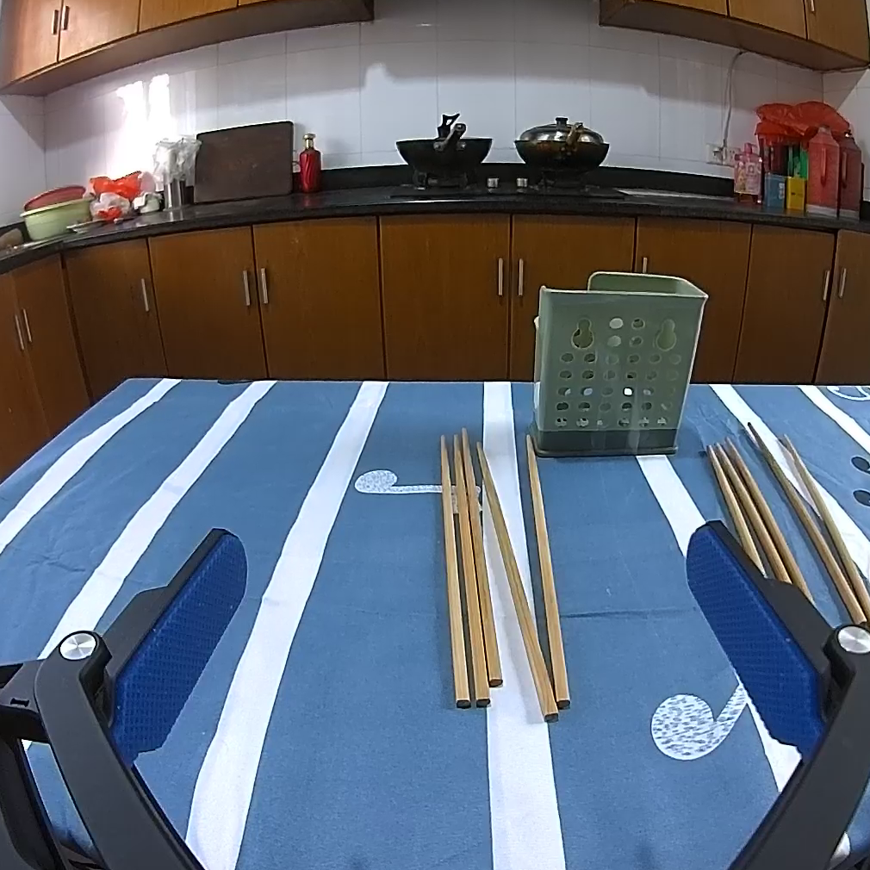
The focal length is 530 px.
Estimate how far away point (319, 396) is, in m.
0.545
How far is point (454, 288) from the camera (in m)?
1.534
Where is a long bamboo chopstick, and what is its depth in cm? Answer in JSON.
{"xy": [447, 488], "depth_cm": 39.1}
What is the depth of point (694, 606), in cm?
27.3
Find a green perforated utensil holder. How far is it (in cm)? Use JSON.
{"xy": [619, 341], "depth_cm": 39.9}
